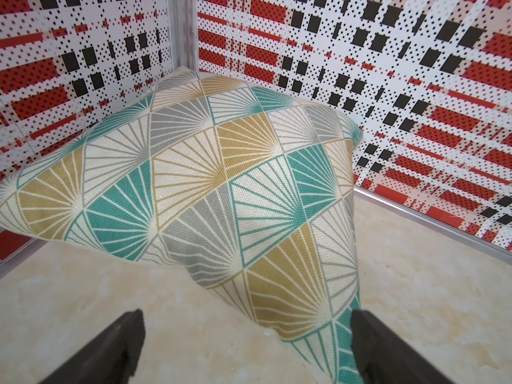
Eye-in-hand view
Q: Tell me whether the fan-print fabric pillow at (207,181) is left or right of the end effector. Answer in JSON.
A: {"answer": "left"}
Q: How far does the TCP still need to travel forward to reach the level of the fan-print fabric pillow in cm? Answer in JSON.
A: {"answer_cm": 12.9}
Q: how far up or down should you move the gripper, in its own frame, to line up on the fan-print fabric pillow in cm? Answer in JSON. Count down as positive.
A: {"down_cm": -0.6}
